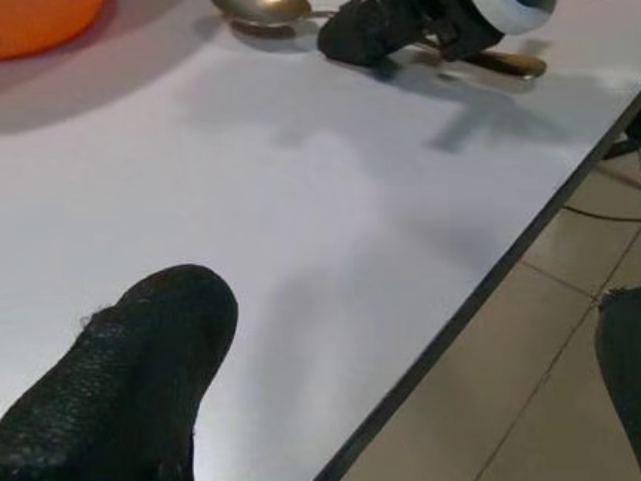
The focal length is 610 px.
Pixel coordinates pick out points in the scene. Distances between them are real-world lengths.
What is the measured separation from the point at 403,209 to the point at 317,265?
0.045m

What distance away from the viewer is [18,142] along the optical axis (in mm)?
290

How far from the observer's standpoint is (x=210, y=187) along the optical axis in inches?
10.35

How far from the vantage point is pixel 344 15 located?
30.4 centimetres

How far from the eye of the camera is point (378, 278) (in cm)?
22.8

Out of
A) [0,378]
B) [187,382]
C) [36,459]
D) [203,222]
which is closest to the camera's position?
[36,459]

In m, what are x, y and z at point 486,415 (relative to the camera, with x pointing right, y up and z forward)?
(0.243, -0.256, 0.865)

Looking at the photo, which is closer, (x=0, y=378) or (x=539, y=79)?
(x=0, y=378)

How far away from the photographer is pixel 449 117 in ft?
0.942

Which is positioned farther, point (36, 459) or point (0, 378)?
point (0, 378)

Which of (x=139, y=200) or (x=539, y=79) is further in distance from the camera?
(x=539, y=79)

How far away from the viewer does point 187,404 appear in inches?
3.16

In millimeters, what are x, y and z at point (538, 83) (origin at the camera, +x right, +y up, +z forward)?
(111, 80, 303)

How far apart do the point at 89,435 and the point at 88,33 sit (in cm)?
34.1

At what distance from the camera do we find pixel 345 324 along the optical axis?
21.5 cm

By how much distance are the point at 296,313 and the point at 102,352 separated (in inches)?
5.93

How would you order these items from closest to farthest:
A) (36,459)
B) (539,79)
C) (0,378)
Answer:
(36,459) → (0,378) → (539,79)

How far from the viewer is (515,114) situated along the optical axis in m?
0.288

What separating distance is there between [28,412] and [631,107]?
0.311 m

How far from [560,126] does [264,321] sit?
0.170 meters

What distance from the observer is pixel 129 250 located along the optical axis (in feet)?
0.788

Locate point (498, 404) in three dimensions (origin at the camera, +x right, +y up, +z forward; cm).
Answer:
(26.3, -24.3, 87.2)

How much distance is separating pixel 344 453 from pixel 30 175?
0.608 feet
